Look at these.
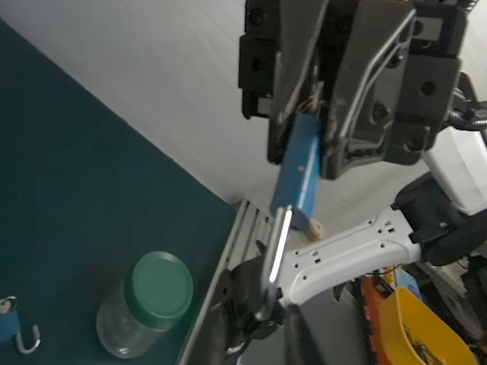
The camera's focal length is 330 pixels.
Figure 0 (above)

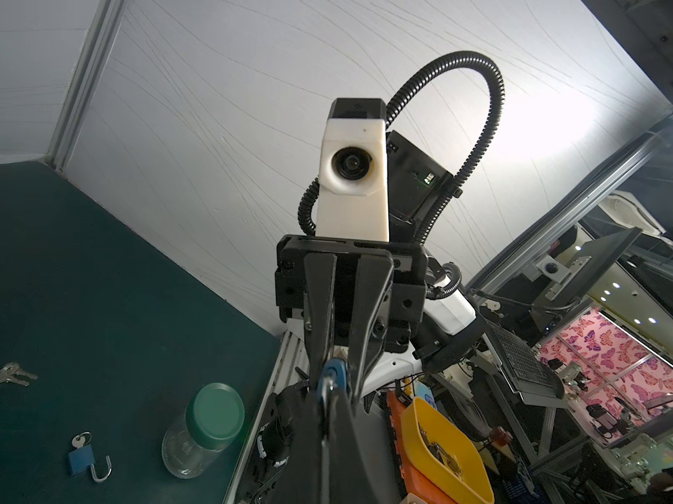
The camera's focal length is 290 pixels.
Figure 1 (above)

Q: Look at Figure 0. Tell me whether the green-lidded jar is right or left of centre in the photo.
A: left
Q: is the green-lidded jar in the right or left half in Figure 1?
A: left
